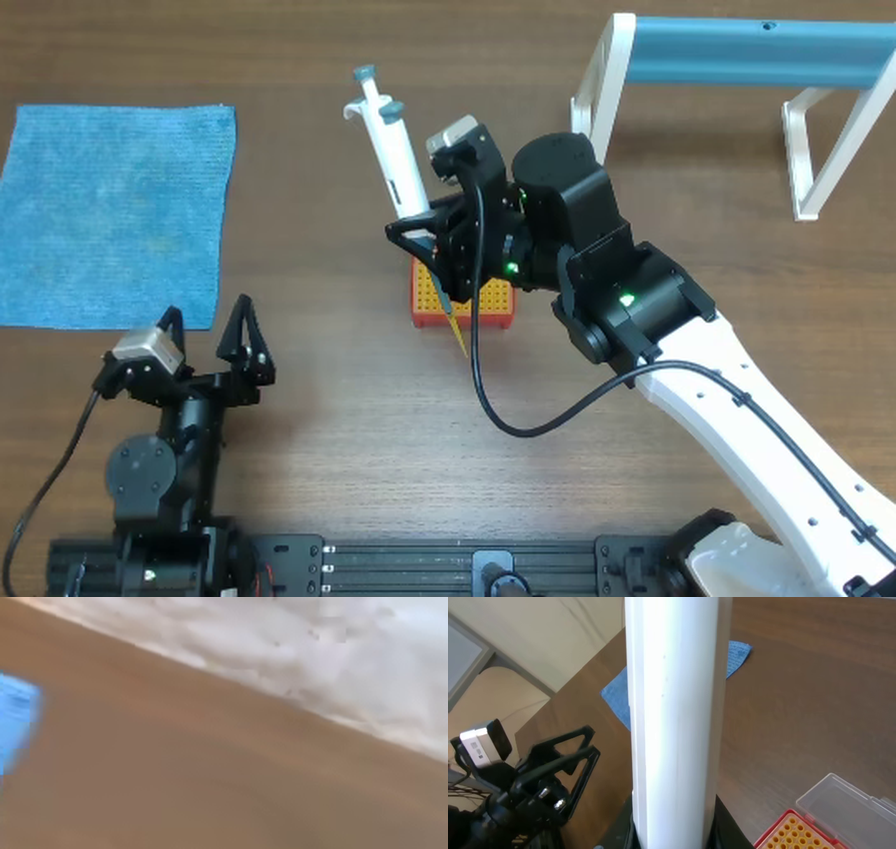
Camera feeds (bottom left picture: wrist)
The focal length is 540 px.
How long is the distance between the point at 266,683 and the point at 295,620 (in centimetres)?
8.3

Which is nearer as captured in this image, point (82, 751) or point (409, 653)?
point (82, 751)

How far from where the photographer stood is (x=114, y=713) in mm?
468

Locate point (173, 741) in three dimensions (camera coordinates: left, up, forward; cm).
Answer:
(4.6, -1.6, 47.7)

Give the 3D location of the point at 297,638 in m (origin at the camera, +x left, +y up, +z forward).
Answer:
(-0.082, 0.097, 0.627)

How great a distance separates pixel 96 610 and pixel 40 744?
24.3 centimetres

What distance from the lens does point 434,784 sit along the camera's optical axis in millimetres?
656

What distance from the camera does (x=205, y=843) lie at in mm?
386

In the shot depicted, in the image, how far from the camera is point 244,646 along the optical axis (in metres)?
0.625

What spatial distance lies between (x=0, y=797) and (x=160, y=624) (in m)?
0.323

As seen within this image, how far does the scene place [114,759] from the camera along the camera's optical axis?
0.414m

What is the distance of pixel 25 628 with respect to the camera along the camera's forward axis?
1.706 ft

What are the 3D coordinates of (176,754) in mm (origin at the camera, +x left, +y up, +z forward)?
(42, -27, 462)

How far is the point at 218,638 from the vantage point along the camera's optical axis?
61.7 centimetres

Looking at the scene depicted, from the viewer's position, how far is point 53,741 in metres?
0.398

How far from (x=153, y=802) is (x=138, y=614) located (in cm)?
27.0

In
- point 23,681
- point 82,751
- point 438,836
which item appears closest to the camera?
point 82,751

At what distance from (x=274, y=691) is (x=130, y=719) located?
23.5 cm

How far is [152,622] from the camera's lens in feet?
1.961

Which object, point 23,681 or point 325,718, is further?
point 325,718

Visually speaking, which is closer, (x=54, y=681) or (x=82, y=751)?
(x=82, y=751)

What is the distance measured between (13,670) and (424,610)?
1.478ft

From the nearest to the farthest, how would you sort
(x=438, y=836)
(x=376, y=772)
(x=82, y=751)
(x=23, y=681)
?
(x=82, y=751) < (x=23, y=681) < (x=438, y=836) < (x=376, y=772)
